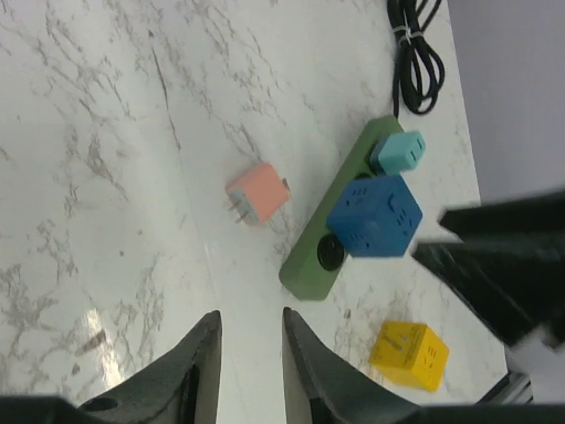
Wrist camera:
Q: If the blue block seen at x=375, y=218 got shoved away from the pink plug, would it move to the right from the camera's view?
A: yes
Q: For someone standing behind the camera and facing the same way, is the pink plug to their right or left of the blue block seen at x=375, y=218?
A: left
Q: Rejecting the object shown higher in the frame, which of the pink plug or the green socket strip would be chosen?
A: the green socket strip
